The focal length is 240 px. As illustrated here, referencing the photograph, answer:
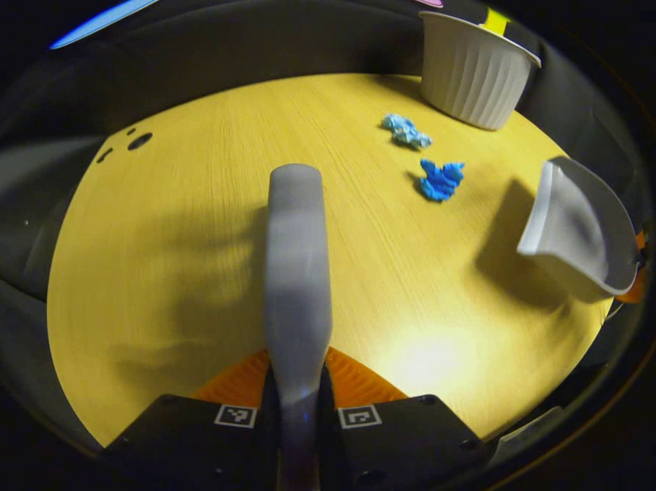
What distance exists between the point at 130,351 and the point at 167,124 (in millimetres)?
426

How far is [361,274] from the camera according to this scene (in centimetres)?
19.2

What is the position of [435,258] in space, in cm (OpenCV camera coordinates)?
(10.0, 1.4, 20.1)

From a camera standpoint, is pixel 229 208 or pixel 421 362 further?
pixel 229 208

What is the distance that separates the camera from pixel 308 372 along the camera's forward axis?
0.10 metres

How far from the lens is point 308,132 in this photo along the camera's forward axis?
27.7 cm

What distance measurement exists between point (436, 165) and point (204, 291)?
0.30 metres

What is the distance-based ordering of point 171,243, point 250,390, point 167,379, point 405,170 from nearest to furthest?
point 250,390
point 167,379
point 171,243
point 405,170

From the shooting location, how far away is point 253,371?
108 mm

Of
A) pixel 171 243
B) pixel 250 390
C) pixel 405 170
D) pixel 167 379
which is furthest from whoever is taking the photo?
pixel 405 170

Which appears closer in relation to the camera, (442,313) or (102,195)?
(442,313)

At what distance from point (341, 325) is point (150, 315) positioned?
0.555 feet

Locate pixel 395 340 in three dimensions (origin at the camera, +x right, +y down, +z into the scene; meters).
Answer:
(0.055, 0.084, 0.165)

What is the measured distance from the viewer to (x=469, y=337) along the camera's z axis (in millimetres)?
167

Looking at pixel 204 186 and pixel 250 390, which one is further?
pixel 204 186

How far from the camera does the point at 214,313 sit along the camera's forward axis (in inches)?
6.50

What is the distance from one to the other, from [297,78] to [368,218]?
429 millimetres

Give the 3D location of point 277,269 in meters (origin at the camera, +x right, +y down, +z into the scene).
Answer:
(-0.026, 0.014, 0.119)

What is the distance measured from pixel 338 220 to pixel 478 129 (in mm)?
377

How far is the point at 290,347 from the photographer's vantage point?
106 millimetres

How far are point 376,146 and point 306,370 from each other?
278mm

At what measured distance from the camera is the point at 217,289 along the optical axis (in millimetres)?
175

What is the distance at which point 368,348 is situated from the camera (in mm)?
162
